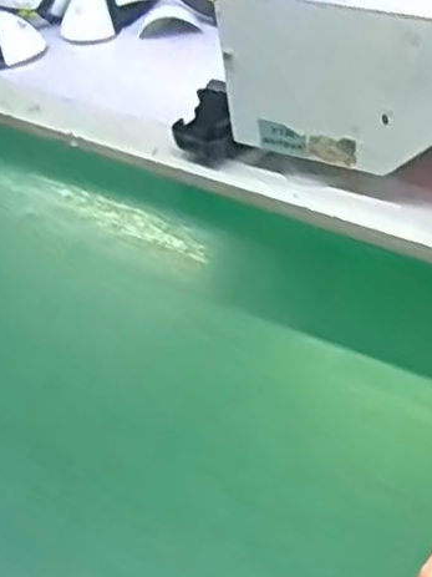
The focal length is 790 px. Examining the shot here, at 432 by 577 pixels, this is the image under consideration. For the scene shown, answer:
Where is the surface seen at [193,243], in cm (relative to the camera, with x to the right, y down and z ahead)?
(-1.6, -3.4, 60.1)

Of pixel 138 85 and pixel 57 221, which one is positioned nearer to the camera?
pixel 57 221

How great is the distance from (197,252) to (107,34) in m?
0.373

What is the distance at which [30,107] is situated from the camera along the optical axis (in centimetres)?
76.0

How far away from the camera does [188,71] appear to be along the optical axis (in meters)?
0.784

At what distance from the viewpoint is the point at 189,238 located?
1.990 ft

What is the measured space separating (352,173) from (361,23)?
132mm

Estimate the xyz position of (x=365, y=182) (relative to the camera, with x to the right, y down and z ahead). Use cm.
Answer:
(11.5, -8.1, 60.6)

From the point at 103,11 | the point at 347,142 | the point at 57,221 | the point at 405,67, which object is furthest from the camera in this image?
the point at 103,11

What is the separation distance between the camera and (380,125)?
1.804 feet

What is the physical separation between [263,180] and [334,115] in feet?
0.300

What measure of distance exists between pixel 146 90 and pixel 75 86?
7.6 centimetres

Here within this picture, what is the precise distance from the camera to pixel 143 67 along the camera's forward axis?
0.801 m

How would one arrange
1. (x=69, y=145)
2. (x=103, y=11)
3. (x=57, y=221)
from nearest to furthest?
(x=57, y=221) → (x=69, y=145) → (x=103, y=11)

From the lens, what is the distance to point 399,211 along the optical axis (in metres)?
0.589

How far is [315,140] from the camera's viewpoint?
0.590m

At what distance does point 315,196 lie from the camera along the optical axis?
2.016 feet

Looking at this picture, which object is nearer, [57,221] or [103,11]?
[57,221]

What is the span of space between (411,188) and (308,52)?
0.429 ft

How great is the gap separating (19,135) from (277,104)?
26.5cm

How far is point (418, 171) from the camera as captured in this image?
604 millimetres

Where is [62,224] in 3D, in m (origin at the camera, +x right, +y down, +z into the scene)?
(-0.119, -0.049, 0.634)
